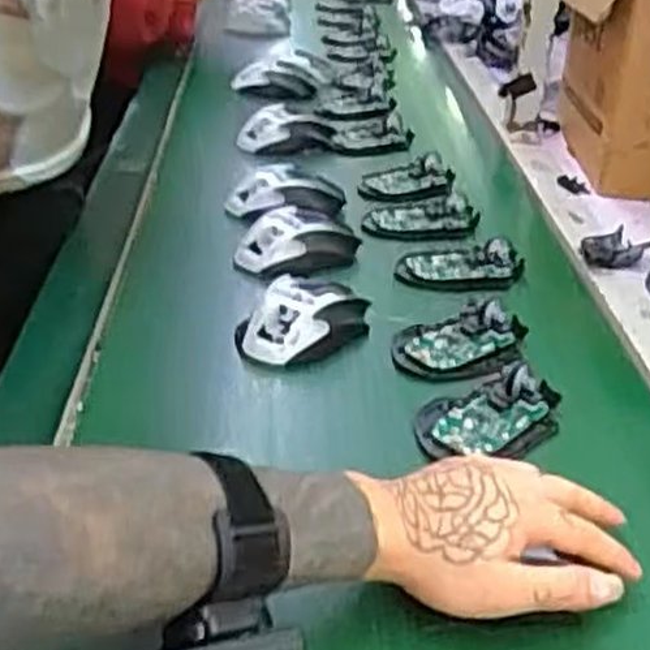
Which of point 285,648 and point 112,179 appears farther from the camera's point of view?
point 112,179

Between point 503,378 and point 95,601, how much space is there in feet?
1.273

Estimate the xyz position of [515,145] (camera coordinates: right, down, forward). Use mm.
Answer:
(240, -227, 1238)

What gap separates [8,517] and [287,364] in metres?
0.373

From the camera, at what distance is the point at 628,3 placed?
101.9 centimetres

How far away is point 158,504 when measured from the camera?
0.400 meters

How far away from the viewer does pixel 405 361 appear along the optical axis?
0.739 meters

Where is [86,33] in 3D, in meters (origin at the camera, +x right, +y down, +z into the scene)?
(-0.167, -0.206, 0.714)

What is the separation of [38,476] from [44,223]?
46.0 cm

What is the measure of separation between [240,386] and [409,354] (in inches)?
4.97

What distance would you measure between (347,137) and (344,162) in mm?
72

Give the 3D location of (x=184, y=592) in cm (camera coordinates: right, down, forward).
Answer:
(-5.5, 10.6, 40.7)

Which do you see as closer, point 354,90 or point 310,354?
point 310,354

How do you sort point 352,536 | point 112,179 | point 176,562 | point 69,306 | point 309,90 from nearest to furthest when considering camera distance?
point 176,562 < point 352,536 < point 69,306 < point 112,179 < point 309,90

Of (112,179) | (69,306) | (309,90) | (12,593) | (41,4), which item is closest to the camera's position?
(12,593)

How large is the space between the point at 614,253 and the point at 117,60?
0.766 meters

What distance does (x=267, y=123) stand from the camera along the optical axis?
112.6 centimetres

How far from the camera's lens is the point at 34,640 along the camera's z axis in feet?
1.240

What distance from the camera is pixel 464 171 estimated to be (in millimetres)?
1109

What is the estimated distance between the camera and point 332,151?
44.37 inches

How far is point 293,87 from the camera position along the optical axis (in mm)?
1293

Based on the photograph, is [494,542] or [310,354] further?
[310,354]

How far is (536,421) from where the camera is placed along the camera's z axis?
0.675m
